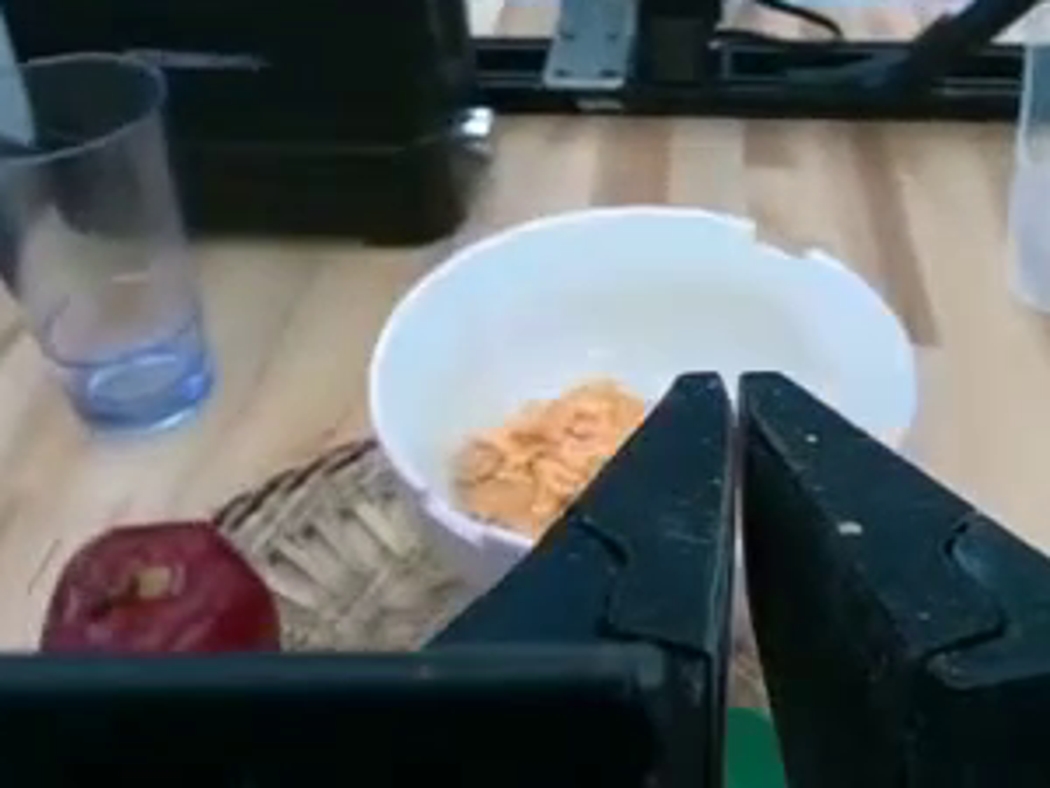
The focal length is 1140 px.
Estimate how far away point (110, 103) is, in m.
0.466
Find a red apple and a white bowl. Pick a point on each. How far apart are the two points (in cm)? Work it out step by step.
Red apple: pixel (162, 597), depth ≈ 32.4 cm
White bowl: pixel (635, 299), depth ≈ 46.7 cm
Gap in the image plane ≈ 15.7 cm
Depth gap = 46.7 - 32.4 = 14.3 cm
Total distance = sqrt(gap in the image plane^2 + depth gap^2) = sqrt(15.7^2 + 14.3^2) = 21.2 cm
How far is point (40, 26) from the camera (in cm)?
55.5
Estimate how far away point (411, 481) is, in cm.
34.1
